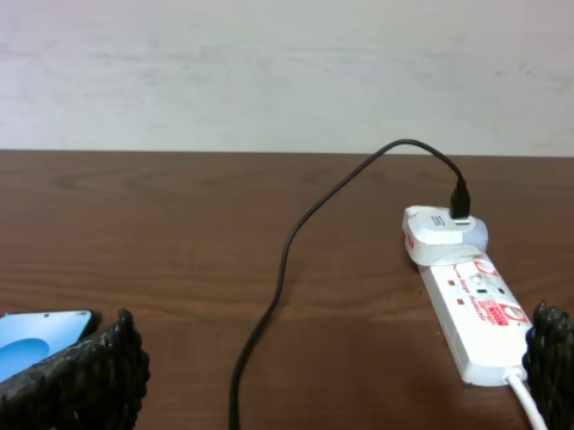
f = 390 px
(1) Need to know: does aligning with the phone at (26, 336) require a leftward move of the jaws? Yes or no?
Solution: Yes.
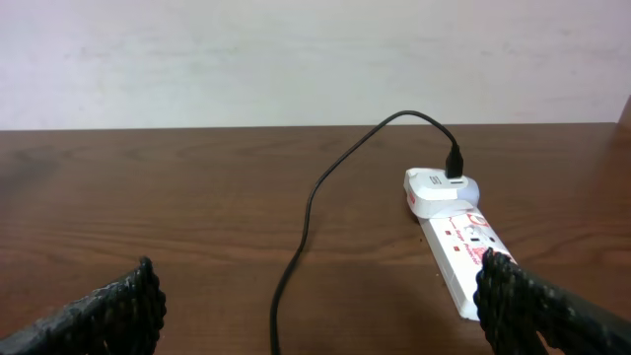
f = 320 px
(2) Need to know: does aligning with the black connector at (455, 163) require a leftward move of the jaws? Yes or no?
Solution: No.
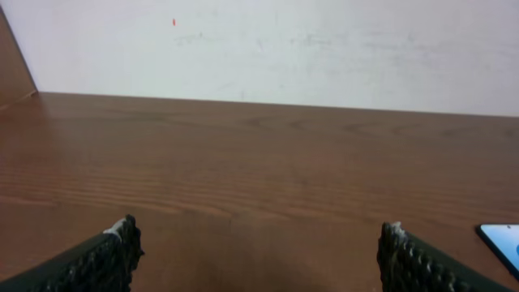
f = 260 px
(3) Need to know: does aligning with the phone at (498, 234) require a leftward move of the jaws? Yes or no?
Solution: No.
